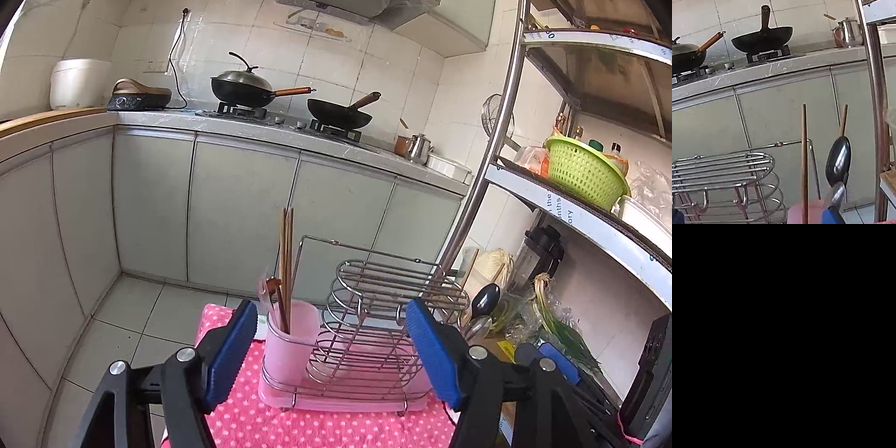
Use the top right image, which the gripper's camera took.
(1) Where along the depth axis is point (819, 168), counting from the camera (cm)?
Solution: 107.4 cm
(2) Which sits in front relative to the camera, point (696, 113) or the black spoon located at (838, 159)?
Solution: the black spoon located at (838, 159)
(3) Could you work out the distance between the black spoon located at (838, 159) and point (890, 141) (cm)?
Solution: 37.1 cm
